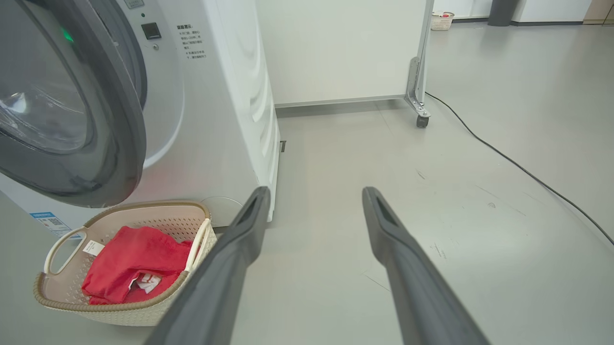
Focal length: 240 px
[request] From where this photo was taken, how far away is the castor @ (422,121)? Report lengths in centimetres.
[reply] 89.6
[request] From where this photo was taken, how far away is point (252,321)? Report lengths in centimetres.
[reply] 43.8
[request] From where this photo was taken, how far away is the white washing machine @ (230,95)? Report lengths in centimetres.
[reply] 36.9
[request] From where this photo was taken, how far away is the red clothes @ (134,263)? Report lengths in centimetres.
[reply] 42.0
